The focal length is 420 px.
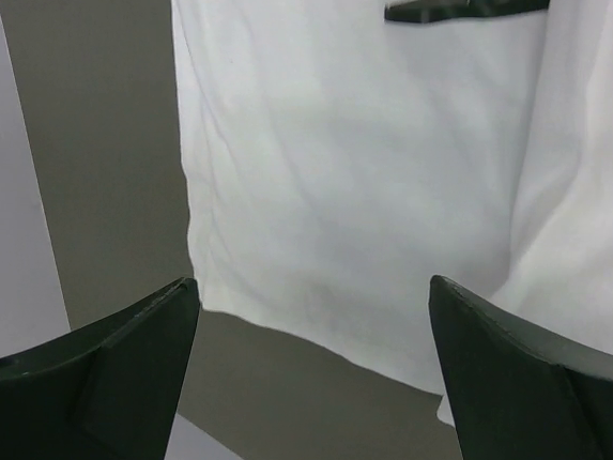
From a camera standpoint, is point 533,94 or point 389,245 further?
point 389,245

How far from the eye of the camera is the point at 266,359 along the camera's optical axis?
317 millimetres

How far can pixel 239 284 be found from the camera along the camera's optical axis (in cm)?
29.3

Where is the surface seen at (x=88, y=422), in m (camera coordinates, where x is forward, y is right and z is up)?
(0.078, -0.041, -0.036)

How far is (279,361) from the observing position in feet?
1.014

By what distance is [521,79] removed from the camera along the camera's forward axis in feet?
0.544

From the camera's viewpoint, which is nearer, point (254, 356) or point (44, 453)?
point (44, 453)

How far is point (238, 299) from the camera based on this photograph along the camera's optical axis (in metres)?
0.300

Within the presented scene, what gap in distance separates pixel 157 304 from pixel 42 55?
35.3 cm

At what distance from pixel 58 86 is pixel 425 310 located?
1.162 ft

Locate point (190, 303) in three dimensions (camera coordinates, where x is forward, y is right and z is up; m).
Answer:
(0.141, -0.039, -0.025)

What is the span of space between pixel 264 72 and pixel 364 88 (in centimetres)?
6.0

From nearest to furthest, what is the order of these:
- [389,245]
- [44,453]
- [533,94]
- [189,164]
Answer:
1. [44,453]
2. [533,94]
3. [389,245]
4. [189,164]

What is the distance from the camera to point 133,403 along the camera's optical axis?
97 millimetres

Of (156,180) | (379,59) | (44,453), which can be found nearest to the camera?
(44,453)

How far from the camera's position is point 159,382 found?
0.113 metres

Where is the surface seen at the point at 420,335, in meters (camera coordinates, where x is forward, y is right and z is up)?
(0.230, 0.063, -0.058)

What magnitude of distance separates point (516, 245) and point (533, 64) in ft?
0.249

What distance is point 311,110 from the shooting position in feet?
0.736

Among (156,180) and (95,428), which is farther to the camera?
(156,180)

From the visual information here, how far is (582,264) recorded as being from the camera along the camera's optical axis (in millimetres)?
167

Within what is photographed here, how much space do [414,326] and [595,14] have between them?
0.161 m

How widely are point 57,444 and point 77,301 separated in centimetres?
47.1
